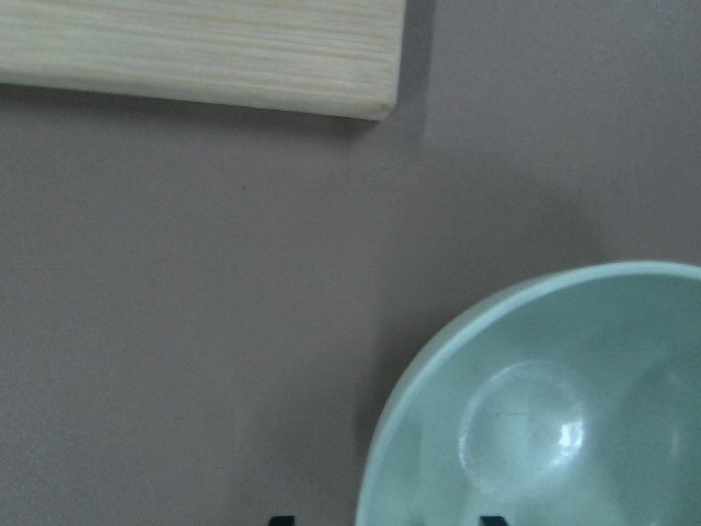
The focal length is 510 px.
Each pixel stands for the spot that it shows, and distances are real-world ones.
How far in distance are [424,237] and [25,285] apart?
13.1cm

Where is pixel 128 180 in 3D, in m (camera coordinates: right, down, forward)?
(-0.071, -0.027, 0.163)

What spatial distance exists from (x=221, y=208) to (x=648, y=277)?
0.407ft

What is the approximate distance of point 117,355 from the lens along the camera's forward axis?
0.552 feet

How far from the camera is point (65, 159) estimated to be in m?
0.160

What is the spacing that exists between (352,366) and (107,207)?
0.313 ft

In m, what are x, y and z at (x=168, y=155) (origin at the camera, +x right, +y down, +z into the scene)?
(-0.058, -0.035, 0.163)

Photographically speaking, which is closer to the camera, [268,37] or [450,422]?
[268,37]

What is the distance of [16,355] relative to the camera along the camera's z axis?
166 mm

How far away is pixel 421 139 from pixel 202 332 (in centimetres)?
9.7

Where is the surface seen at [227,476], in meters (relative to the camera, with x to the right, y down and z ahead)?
(-0.043, 0.073, 0.176)

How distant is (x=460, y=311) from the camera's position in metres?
0.176

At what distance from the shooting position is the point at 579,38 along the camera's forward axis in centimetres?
16.9

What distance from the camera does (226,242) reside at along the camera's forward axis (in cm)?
16.7

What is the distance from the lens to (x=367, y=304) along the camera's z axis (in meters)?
0.173

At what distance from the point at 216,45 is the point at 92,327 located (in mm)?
97

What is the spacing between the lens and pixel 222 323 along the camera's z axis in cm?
17.0

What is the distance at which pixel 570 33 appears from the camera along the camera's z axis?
16.9cm

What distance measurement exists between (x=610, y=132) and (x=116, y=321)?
177mm

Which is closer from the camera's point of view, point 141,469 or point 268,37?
point 268,37

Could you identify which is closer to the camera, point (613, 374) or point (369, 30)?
point (369, 30)
